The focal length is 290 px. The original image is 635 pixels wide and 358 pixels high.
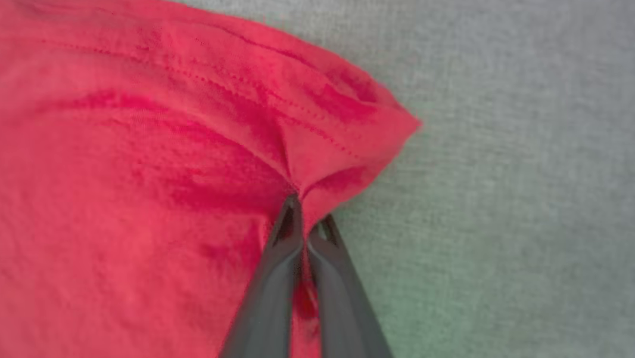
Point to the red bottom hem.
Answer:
(349, 135)

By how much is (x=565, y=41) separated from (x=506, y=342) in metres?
0.109

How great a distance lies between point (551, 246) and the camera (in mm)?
105

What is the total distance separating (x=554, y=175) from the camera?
10.4cm

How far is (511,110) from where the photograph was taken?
4.09 inches

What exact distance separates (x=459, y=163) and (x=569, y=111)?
4.1cm

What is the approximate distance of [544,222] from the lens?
105 mm

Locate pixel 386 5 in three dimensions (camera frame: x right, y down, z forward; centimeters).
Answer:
(2.4, -6.1, 10.5)

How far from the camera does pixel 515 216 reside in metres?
0.105

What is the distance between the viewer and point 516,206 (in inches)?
4.14

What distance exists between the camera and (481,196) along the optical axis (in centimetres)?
10.5

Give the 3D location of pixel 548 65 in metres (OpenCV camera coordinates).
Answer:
(0.080, -0.039, 0.103)

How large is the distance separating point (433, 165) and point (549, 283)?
0.192ft

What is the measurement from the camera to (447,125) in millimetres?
105

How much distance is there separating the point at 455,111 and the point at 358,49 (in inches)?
1.60
